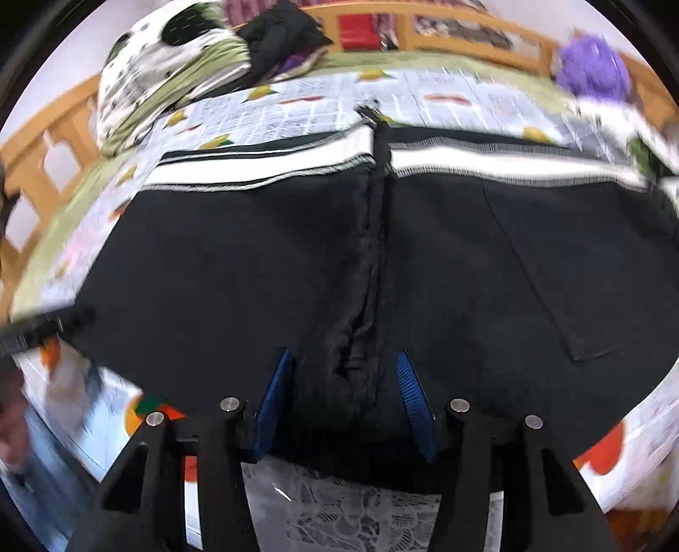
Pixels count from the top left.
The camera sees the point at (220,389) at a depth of 5.0 inches.
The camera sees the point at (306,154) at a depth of 8.2 inches.
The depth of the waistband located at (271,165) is 8.3 inches.
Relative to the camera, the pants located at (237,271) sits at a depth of 6.4 inches.
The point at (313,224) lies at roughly 6.8 inches from the camera.
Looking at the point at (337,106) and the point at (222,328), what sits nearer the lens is the point at (222,328).
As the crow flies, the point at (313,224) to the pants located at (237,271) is 2.3 inches.
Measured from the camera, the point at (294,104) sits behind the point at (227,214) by 6.5 inches.
